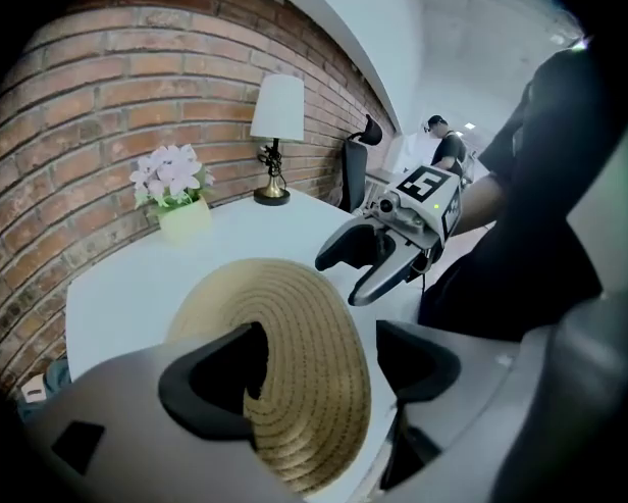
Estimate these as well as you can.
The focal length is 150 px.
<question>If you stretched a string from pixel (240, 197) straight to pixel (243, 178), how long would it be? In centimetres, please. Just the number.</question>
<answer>7</answer>
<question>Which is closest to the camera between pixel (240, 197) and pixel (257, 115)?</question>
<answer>pixel (257, 115)</answer>
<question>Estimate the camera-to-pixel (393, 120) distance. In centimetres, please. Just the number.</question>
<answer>137</answer>
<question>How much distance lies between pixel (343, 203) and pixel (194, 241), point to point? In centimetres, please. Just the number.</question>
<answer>92</answer>
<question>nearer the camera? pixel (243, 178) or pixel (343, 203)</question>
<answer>pixel (243, 178)</answer>
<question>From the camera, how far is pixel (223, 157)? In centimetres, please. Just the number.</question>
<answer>37</answer>
